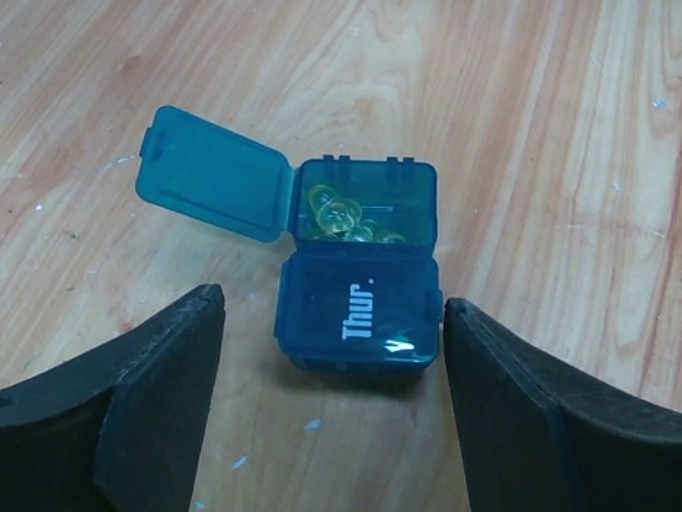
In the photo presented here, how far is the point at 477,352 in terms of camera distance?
4.58 inches

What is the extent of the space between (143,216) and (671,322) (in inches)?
6.28

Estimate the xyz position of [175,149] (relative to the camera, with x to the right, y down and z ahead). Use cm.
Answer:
(-4.1, -2.6, 13.9)

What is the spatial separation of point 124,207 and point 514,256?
0.123 metres

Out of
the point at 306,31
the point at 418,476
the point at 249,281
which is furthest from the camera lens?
the point at 306,31

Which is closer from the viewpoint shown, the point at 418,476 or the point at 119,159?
the point at 418,476

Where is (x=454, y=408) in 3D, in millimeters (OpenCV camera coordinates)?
(27, 36, 138)

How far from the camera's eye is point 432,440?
0.149 metres

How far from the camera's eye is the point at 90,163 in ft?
0.623

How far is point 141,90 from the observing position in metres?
0.202

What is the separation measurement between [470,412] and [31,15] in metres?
0.224

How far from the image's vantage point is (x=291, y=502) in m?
0.144

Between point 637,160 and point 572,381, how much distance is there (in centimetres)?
11.8

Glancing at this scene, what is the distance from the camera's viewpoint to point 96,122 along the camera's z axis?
0.197 metres

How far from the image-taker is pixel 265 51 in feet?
0.680

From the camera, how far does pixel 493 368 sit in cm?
10.4

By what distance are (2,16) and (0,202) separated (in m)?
0.091

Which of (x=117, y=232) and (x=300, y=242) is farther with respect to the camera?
(x=117, y=232)

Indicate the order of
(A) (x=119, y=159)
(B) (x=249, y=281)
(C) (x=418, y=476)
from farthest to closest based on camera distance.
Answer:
1. (A) (x=119, y=159)
2. (B) (x=249, y=281)
3. (C) (x=418, y=476)

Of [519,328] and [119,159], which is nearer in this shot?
[519,328]

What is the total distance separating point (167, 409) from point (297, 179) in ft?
0.243

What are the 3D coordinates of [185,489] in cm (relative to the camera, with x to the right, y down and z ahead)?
(-3.3, 4.9, 12.0)

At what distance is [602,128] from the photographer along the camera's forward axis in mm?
186
